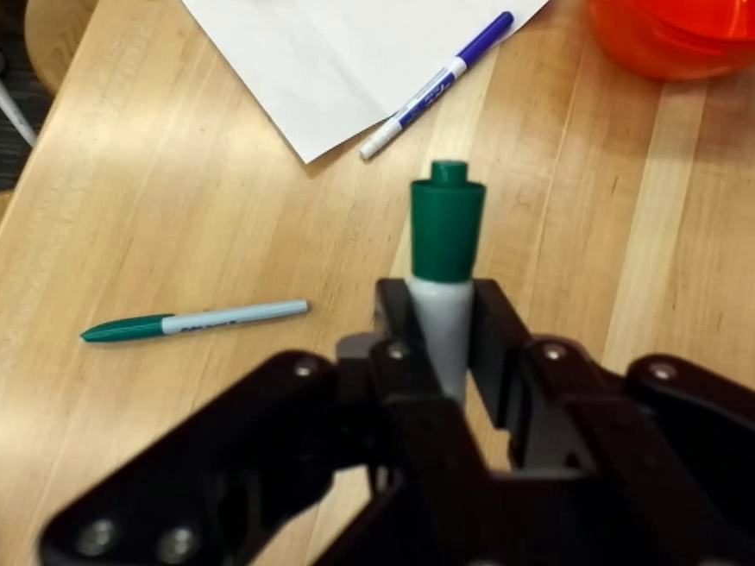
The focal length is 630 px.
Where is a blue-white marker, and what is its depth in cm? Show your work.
Location: (497, 29)
Opposite edges: (362, 156), (511, 16)
Apparent size = √((511 − 362)² + (156 − 16)²) = 204 px
Physical size ≈ 13.8 cm
Depth = focal length × physical size / apparent size = 630 × 13.8 / 204 = 42.6 cm
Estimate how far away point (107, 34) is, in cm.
45.9
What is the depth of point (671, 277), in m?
0.384
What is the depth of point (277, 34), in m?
0.443
